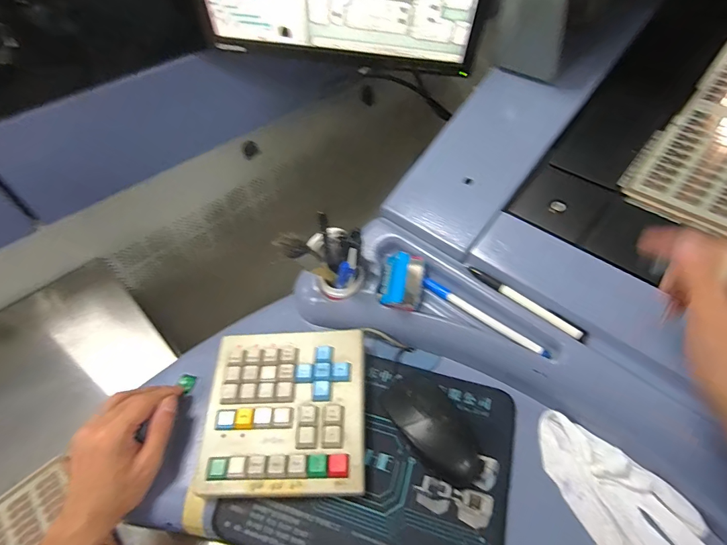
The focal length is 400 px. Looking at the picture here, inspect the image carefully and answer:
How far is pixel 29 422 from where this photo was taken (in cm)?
55.6

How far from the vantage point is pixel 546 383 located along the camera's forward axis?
1.277 ft

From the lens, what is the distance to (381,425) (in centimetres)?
40.0

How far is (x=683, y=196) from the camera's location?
0.392 m

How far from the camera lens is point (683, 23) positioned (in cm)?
45.9

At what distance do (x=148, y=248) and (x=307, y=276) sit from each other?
0.470m

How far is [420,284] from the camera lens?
45.3 centimetres

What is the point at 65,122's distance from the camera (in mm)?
555

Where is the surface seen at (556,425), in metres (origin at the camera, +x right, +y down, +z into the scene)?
(0.187, 0.149, 0.386)

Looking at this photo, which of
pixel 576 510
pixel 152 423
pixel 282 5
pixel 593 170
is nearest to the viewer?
pixel 576 510

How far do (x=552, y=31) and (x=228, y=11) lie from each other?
40.3cm

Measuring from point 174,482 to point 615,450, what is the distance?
421 mm

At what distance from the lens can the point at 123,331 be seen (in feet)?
2.068

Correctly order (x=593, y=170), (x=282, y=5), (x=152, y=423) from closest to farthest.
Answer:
(x=152, y=423), (x=593, y=170), (x=282, y=5)

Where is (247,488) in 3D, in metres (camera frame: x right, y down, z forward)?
(-0.106, 0.198, 0.363)

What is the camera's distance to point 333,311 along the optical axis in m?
0.480

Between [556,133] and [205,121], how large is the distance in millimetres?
596

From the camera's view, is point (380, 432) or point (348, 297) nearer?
point (380, 432)

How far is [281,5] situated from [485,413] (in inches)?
21.55

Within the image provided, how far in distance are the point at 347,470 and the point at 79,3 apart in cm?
145.2

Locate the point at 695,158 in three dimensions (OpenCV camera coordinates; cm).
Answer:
(33.2, -11.4, 39.8)

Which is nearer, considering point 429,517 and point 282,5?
point 429,517

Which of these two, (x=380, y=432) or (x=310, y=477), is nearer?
(x=310, y=477)
